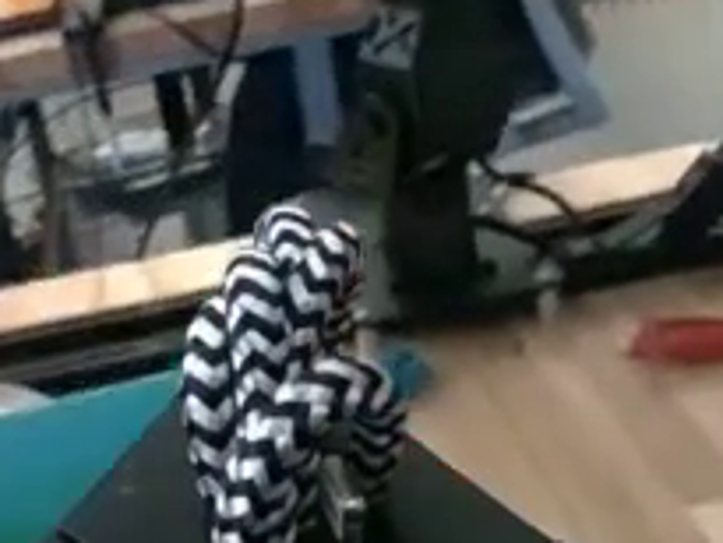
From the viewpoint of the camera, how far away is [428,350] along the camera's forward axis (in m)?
0.706

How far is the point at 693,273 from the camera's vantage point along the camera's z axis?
2.475 ft

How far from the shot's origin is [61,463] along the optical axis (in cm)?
43.1

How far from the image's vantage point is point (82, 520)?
0.249ft

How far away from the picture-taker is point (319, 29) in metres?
1.785

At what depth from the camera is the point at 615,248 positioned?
74.5cm

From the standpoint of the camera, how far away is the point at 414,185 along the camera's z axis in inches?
25.90

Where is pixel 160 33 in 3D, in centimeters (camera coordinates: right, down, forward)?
(-31.2, -36.6, 172.9)

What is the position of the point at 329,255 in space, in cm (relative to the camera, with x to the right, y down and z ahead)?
(-0.3, -0.1, 8.8)

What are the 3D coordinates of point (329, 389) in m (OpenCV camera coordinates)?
(-0.003, 0.009, 0.084)

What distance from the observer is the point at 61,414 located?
427 mm

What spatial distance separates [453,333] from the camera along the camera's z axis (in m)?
0.726
